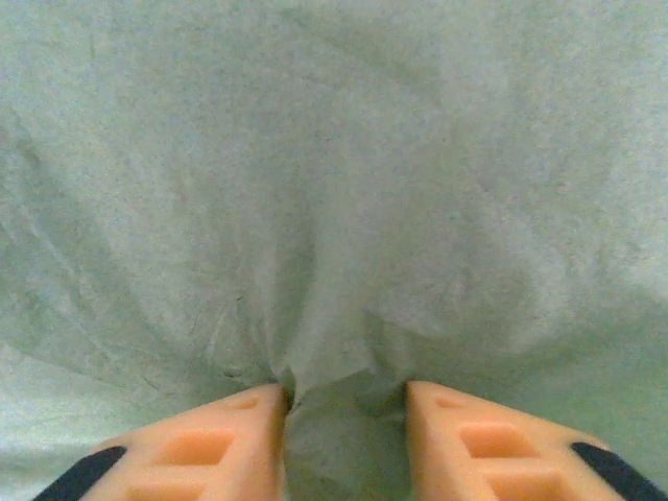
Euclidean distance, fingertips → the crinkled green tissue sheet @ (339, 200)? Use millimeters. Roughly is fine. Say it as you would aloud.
Forty-eight millimetres
